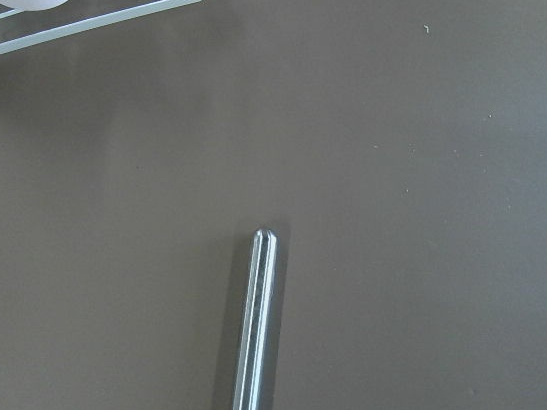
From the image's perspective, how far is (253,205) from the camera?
413 millimetres

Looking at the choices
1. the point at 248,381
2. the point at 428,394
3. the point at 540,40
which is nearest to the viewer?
the point at 248,381

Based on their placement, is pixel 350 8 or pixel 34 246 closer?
pixel 34 246

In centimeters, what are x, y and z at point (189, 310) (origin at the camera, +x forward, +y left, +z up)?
(40.2, 7.2, -9.1)

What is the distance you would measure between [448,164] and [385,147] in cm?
6.1

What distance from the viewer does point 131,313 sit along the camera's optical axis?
1.308 ft

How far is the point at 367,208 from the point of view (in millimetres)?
420

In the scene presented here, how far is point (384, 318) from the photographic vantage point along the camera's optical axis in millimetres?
413

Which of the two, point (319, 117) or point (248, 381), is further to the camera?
point (319, 117)

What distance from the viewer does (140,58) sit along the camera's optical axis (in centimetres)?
41.7

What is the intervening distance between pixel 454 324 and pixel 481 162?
0.151m

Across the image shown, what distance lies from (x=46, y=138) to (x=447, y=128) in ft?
1.178

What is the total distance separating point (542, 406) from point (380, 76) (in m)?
0.335

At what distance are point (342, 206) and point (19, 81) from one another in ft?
0.996

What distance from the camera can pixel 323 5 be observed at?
1.418ft

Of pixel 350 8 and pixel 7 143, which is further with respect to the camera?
pixel 350 8

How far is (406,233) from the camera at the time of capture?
1.379ft

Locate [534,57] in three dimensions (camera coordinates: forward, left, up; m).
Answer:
(0.442, -0.250, 0.141)

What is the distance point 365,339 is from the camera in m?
0.410

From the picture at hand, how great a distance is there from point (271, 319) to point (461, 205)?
0.663 feet

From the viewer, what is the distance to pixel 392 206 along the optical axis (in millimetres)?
421

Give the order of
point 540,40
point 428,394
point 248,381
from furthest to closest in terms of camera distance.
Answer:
1. point 540,40
2. point 428,394
3. point 248,381

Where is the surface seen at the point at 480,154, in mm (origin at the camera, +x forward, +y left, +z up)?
(431, -193, 47)
